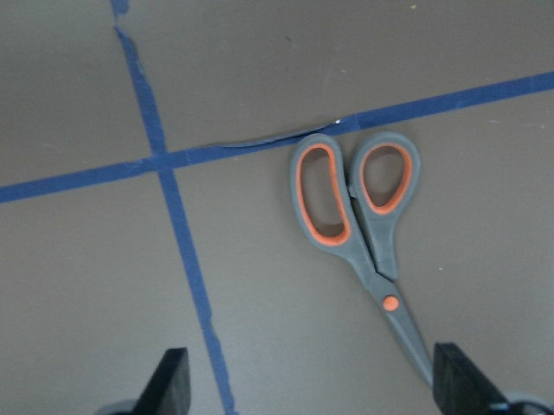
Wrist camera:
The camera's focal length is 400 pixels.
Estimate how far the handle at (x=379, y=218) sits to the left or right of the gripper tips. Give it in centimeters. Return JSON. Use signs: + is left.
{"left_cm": -5.0}
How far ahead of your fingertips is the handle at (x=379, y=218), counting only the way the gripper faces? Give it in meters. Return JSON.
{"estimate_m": 0.094}
